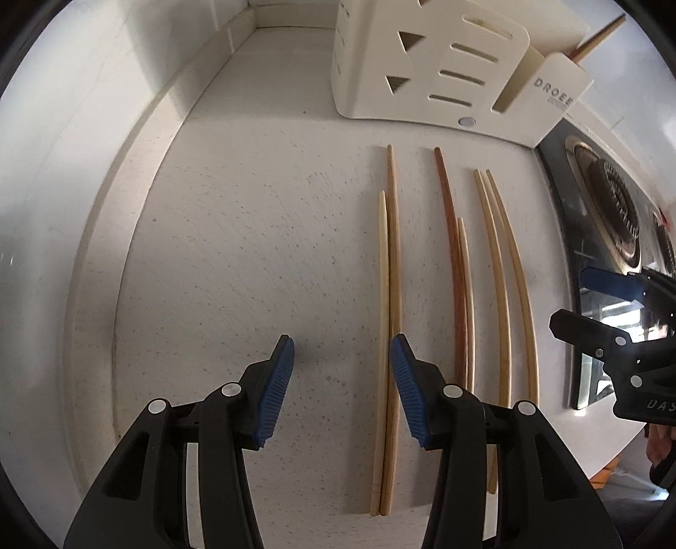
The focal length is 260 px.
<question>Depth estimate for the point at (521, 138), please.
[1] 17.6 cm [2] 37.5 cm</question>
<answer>1</answer>
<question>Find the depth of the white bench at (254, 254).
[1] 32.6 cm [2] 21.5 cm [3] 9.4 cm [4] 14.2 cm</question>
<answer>4</answer>
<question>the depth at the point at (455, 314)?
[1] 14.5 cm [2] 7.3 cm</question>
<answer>1</answer>
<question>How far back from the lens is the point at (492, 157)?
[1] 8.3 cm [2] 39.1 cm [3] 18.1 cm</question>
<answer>3</answer>
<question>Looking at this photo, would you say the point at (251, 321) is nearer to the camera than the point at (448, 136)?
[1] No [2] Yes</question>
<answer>2</answer>
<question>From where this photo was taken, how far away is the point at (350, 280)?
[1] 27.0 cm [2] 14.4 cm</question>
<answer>2</answer>
